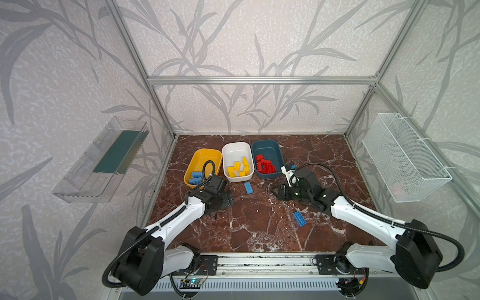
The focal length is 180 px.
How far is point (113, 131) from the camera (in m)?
0.757
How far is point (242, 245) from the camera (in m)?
0.803
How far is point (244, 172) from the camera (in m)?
1.007
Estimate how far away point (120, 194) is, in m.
0.802
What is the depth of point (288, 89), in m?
1.032
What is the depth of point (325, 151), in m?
1.152
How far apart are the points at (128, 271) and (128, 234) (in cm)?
8.2
